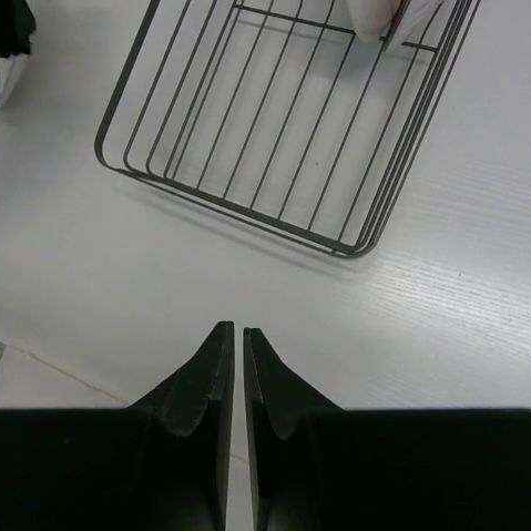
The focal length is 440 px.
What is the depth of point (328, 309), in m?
0.41
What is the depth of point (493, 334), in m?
0.37
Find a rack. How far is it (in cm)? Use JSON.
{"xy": [213, 166], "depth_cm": 45.6}
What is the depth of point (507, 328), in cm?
36.5
